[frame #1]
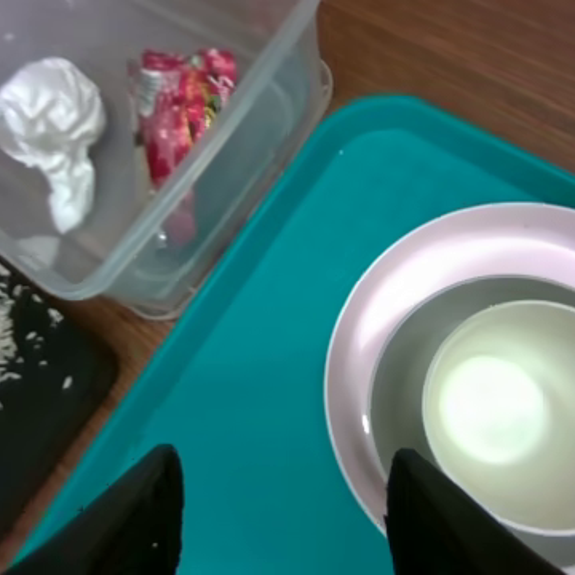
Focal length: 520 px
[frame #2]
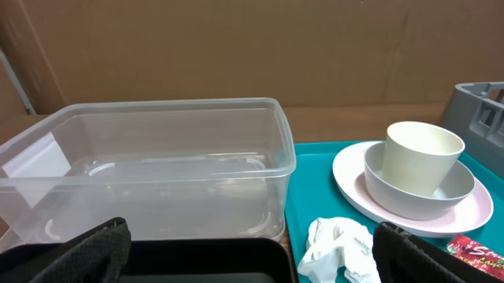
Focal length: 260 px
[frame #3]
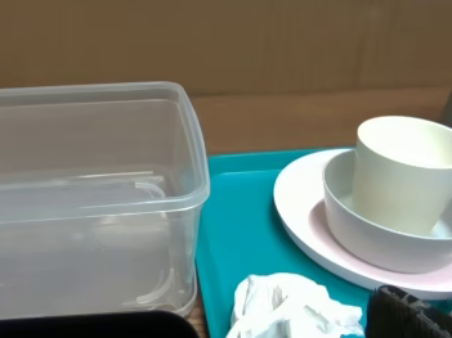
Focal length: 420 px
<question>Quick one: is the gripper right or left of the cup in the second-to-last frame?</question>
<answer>left</answer>
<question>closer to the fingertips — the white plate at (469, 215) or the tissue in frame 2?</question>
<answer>tissue</answer>
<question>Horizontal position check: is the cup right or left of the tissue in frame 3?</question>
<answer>right</answer>
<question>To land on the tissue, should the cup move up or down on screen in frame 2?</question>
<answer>down</answer>
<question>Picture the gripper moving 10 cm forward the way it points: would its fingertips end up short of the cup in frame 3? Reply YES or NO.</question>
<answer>YES.</answer>
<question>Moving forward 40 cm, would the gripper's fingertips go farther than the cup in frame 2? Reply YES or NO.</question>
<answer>YES.</answer>
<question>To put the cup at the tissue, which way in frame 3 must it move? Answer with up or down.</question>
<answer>down</answer>
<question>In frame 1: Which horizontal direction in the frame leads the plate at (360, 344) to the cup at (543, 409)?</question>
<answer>right</answer>
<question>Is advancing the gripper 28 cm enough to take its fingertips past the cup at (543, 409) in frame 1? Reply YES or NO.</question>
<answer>YES.</answer>
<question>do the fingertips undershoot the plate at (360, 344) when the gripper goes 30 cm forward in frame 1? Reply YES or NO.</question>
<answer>NO.</answer>
